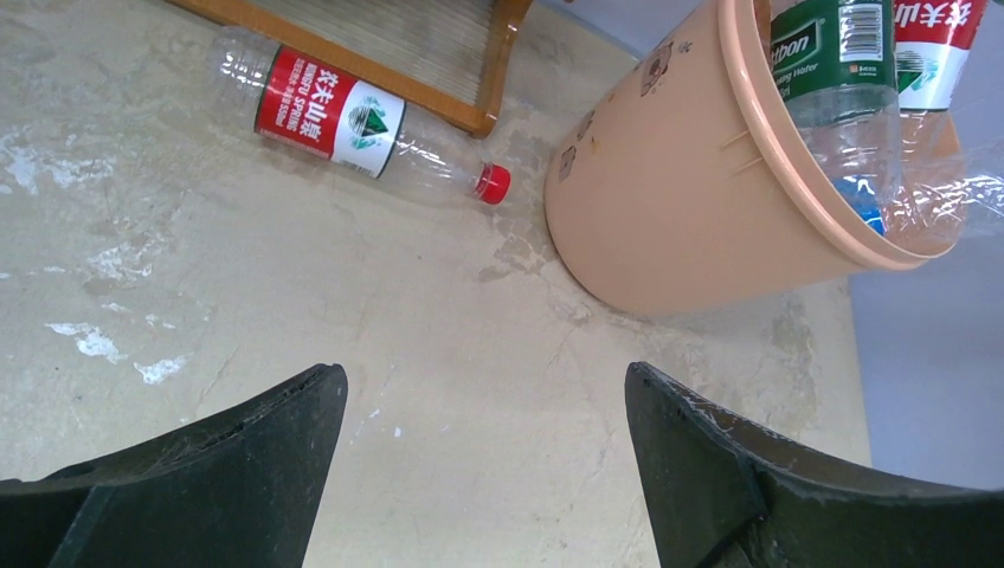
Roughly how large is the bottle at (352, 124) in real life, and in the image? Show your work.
Physical span ≈ 22.4 cm
Edge pixels: (207, 61), (506, 192)
Span in the image = √((506 − 207)² + (192 − 61)²) = 326 px
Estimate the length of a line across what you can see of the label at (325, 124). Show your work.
Physical span ≈ 5.8 cm
Edge pixels: (315, 152), (345, 74)
Span in the image = √((345 − 315)² + (152 − 74)²) = 84 px
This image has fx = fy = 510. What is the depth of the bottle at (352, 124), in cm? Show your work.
Distance from the camera = focal length × physical span ÷ span in the image = 510 × 22.4 ÷ 326 = 35.0 cm
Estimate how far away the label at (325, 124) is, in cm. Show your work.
Distance from the camera = focal length × physical span ÷ span in the image = 510 × 5.8 ÷ 84 = 35.2 cm
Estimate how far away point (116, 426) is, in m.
0.29
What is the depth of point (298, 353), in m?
0.35
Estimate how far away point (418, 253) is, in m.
0.41
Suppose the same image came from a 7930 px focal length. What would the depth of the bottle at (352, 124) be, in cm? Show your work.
Distance from the camera = focal length × physical span ÷ span in the image = 7930 × 22.4 ÷ 326 = 544.9 cm
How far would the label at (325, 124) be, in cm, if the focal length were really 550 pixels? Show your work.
Distance from the camera = focal length × physical span ÷ span in the image = 550 × 5.8 ÷ 84 = 38.0 cm
